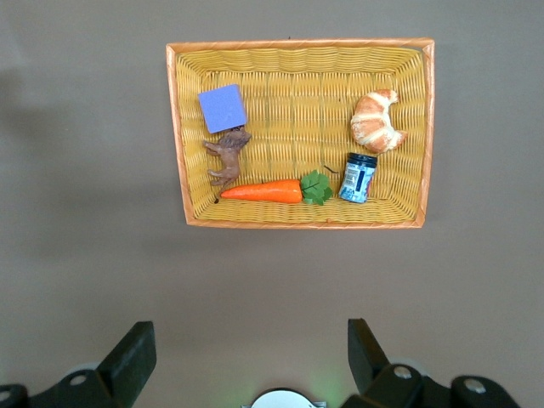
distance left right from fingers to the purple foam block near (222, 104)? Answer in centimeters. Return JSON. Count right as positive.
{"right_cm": -6.3}
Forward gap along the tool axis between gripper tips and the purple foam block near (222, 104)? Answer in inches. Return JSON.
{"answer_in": 13.9}
